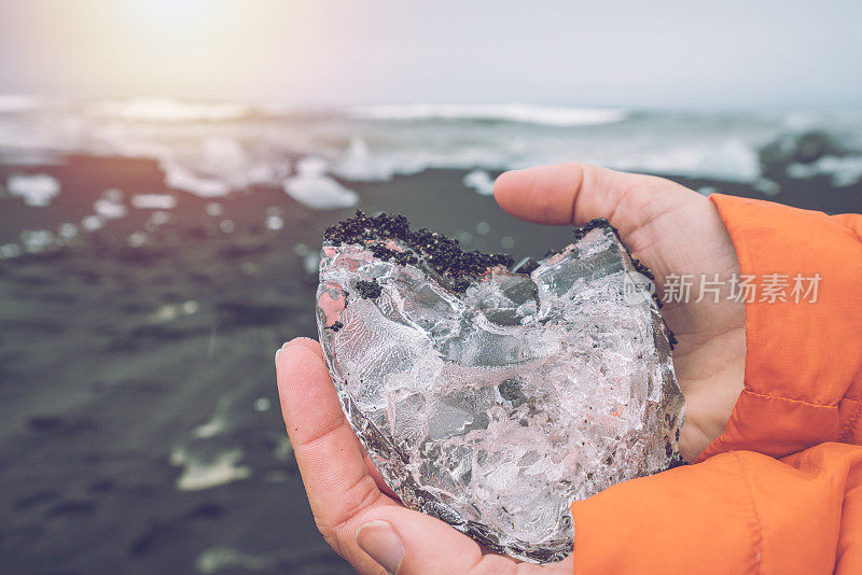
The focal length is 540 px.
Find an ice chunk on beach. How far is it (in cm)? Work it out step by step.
Position in the image: (498, 375)
Opposite edges: (320, 288), (672, 462)
Span in pixels = √((672 - 320)² + (462 - 288)²) = 393 px
Actual span ≈ 15.0 cm
Distance = focal length · actual span / span in pixels = 540 · 15.0 / 393 = 20.6 cm
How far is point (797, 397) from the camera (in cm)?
19.7
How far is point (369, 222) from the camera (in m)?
0.23
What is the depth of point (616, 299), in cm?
21.6
